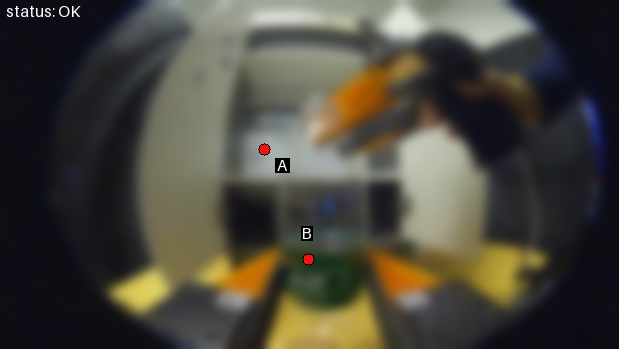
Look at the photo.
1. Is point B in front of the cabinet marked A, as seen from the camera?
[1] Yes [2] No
1
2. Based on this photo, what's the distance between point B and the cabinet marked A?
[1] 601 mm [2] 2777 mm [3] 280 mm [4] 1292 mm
1
